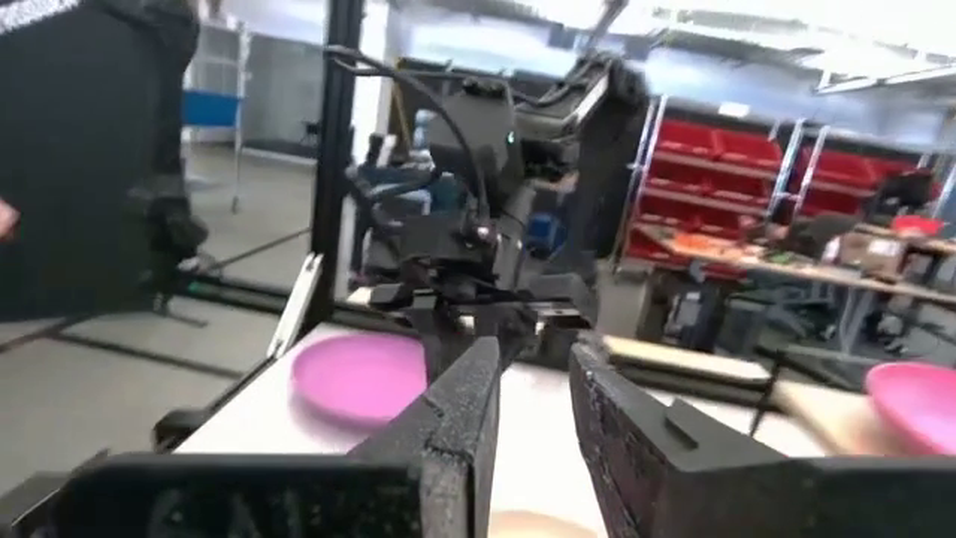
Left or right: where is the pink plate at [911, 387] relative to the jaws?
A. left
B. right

B

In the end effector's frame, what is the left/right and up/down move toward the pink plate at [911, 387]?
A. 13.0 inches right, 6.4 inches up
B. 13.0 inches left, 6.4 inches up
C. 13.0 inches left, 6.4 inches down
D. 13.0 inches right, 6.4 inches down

D

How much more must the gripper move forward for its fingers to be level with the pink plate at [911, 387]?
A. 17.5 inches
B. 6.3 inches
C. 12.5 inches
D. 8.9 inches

D

